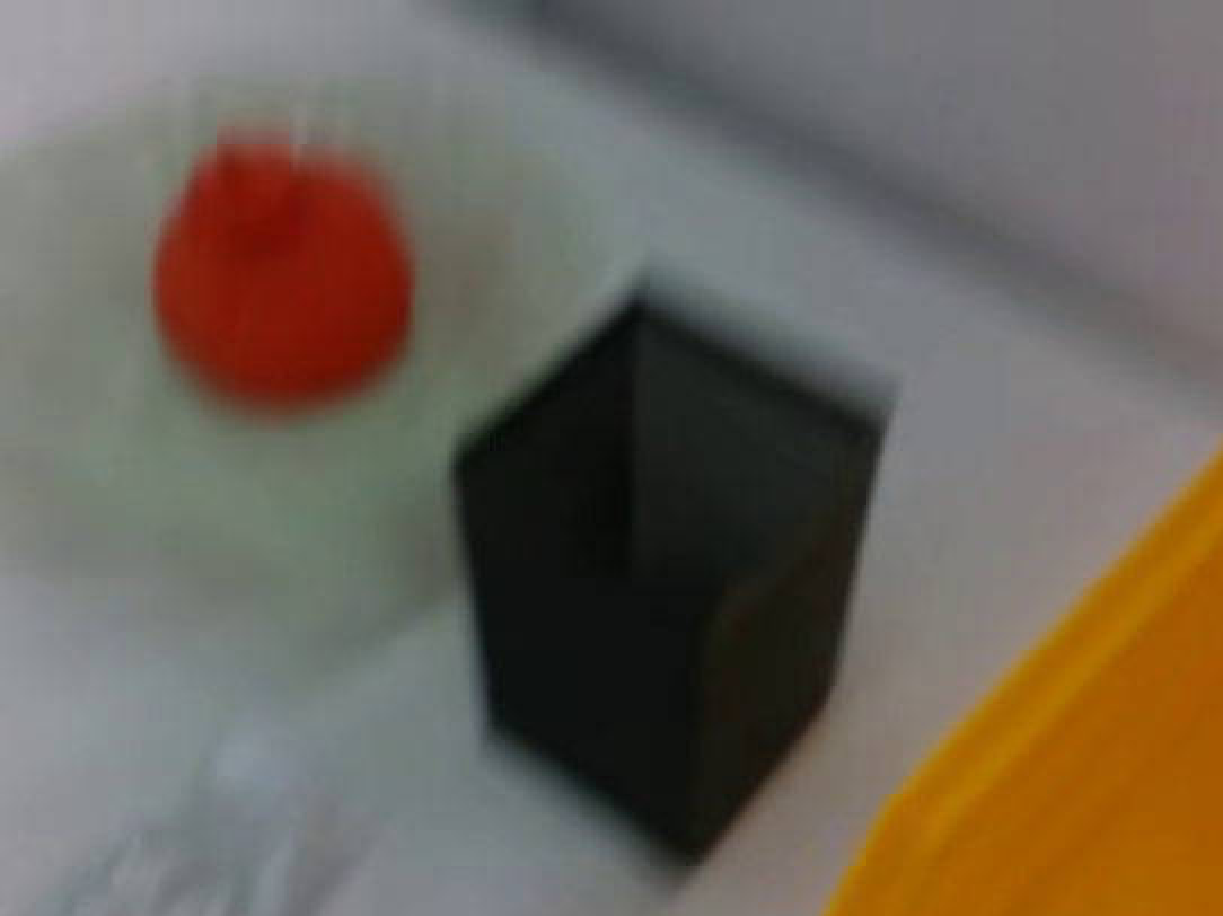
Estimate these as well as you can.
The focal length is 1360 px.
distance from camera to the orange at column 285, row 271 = 43.3 centimetres
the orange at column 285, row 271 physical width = 8.2 centimetres
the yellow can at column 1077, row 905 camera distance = 34.6 centimetres
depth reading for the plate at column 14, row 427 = 43.5 centimetres
